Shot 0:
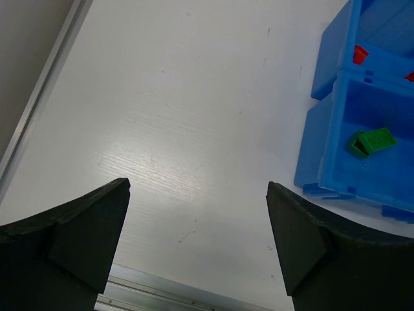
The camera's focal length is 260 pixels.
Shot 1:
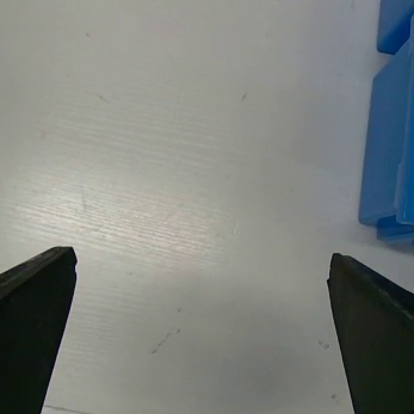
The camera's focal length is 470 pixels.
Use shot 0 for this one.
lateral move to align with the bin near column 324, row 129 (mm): right 158
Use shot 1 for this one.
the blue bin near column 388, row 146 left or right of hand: right
